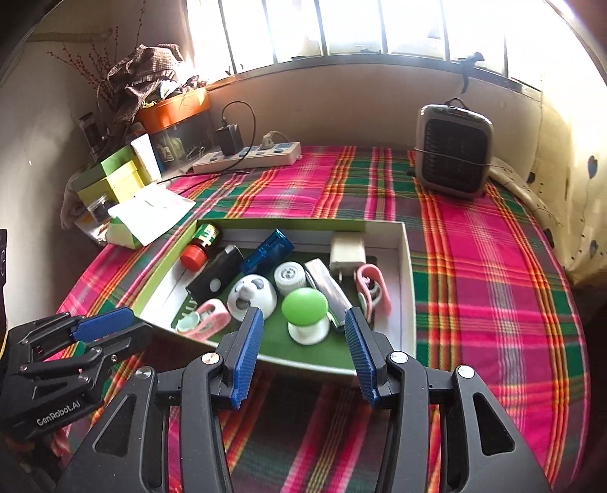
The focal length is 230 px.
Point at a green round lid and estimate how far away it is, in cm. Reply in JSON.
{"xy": [304, 307], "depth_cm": 16.3}
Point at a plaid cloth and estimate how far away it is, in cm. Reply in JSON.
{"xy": [496, 308], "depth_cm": 16.0}
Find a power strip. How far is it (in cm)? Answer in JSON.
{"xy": [283, 154], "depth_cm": 42.5}
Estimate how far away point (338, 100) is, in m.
0.456
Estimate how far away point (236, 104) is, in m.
0.561
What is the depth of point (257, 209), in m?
0.332
